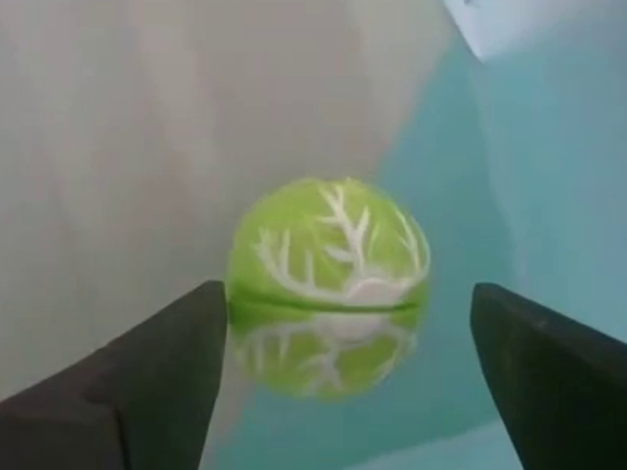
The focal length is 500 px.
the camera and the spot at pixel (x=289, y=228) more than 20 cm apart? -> no
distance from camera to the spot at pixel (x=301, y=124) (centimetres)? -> 14.6 cm
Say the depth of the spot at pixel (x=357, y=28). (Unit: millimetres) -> 146 mm
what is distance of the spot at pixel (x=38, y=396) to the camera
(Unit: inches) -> 2.3 in
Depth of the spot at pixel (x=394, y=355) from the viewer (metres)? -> 0.113 m
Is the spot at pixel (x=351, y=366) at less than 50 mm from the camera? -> no
